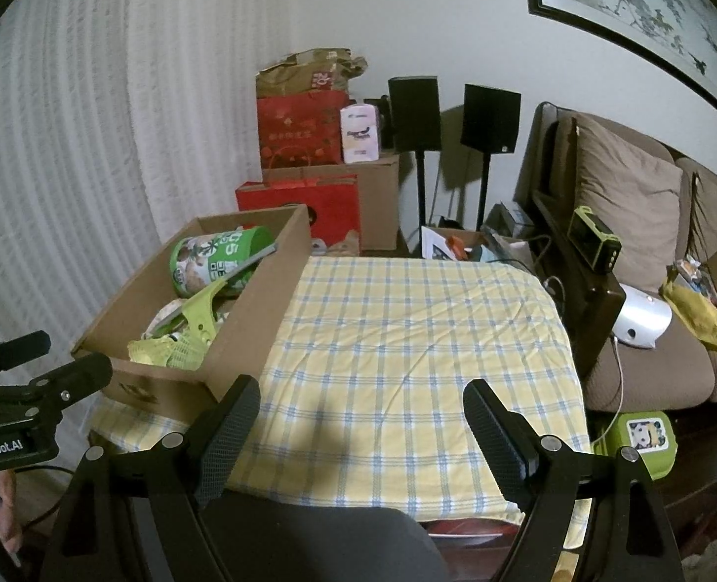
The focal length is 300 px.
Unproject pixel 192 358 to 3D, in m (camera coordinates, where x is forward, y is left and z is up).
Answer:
(0.297, 0.184, -0.074)

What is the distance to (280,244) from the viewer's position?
15.39 inches

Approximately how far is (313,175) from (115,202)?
51.3 cm

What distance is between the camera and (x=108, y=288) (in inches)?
16.50

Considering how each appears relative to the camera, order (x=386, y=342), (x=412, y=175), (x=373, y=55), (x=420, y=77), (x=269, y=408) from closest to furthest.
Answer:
(x=269, y=408), (x=386, y=342), (x=420, y=77), (x=373, y=55), (x=412, y=175)

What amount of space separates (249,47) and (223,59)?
0.139 metres

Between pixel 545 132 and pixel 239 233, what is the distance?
1.097m

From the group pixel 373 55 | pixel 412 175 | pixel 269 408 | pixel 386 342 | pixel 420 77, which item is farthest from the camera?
pixel 412 175

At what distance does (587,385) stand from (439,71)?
1.080 metres

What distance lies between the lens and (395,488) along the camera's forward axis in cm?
22.1

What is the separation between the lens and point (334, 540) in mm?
180

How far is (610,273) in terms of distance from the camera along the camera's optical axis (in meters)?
0.489

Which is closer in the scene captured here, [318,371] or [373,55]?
[318,371]

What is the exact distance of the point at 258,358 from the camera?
1.072ft

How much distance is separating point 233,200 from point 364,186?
343mm

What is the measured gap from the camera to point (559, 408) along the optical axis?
0.864ft

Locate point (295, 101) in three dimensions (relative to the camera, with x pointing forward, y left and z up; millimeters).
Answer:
(678, 167, 498)

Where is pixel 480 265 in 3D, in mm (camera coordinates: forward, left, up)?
(499, -211, 46)

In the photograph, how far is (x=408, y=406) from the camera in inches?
11.58

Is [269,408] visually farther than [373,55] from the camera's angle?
No

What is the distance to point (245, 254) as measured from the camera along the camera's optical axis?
386 millimetres

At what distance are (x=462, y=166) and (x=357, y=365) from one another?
101.4cm

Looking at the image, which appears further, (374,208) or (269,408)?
(374,208)
